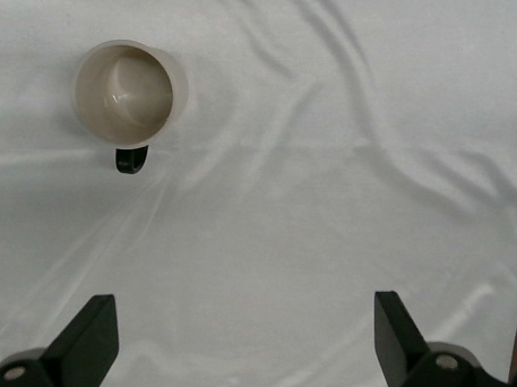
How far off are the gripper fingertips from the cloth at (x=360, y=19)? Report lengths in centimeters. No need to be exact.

Approx. 36 cm.

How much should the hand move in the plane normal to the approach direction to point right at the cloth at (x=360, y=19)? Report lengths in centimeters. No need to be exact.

Right 10 cm, up 15 cm.

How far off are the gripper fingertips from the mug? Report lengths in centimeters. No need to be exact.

Approx. 35 cm.

